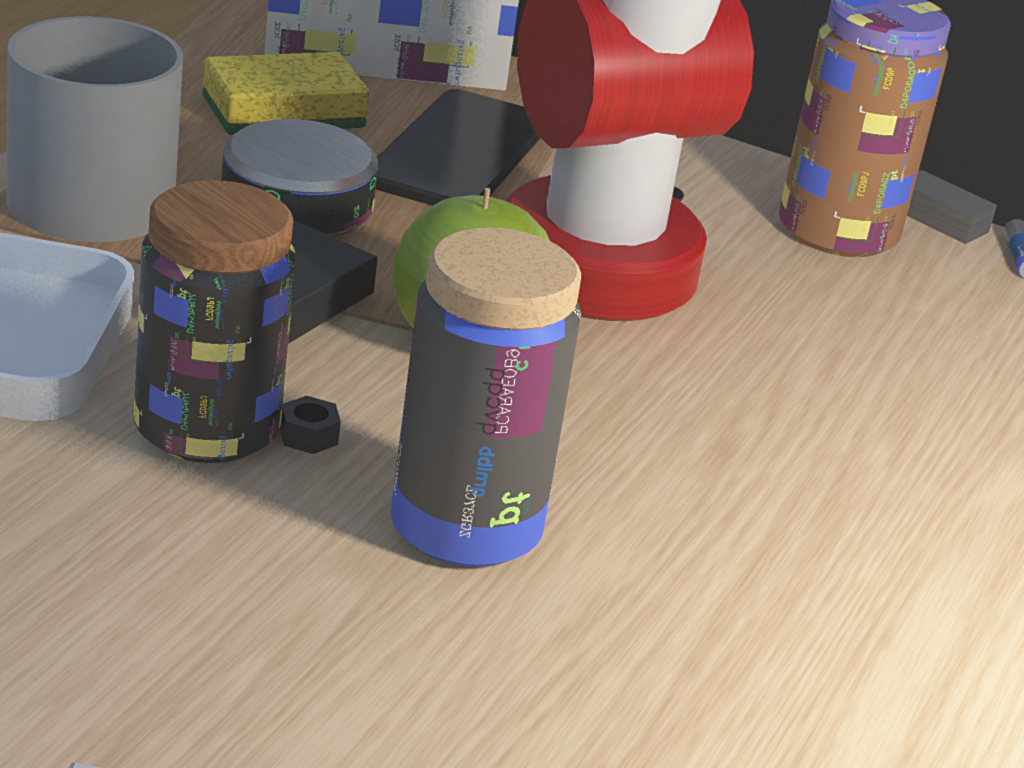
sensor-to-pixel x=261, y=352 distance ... 933 millimeters
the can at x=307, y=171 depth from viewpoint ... 1138 millimeters
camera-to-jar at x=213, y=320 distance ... 913 millimeters
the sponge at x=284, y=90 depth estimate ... 1244 millimeters
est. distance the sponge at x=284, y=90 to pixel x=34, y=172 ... 196 millimeters
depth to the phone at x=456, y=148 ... 1249 millimeters
